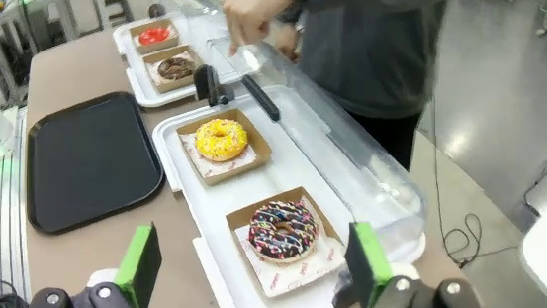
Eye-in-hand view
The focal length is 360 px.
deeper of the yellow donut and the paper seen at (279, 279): the yellow donut
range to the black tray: 63.4 centimetres
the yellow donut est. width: 8.7 centimetres
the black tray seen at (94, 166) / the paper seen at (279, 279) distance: 40.1 centimetres
